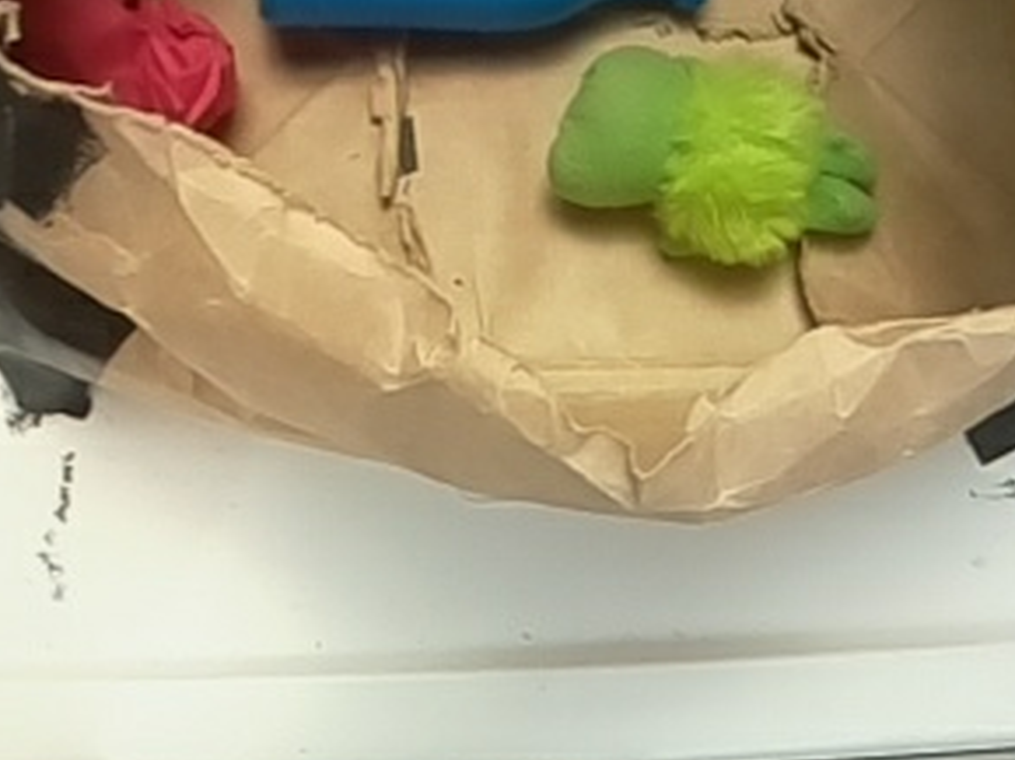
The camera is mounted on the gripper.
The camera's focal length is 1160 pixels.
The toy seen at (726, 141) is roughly 4.5 centimetres across.
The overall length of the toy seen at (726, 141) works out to 7.5 centimetres.
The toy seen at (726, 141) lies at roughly 25.6 centimetres from the camera.
